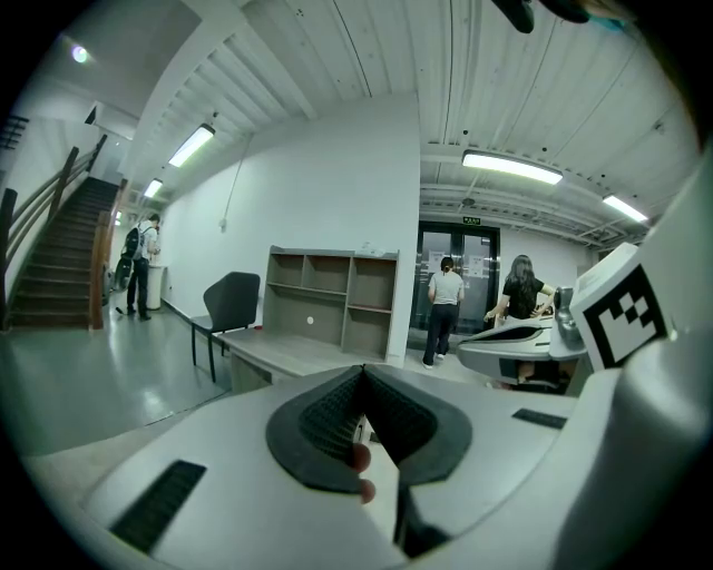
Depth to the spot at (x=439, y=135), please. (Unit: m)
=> 1.406
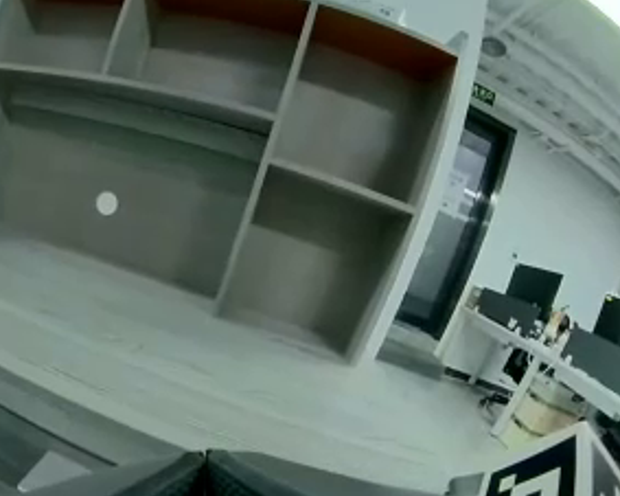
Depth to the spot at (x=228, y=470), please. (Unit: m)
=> 0.085
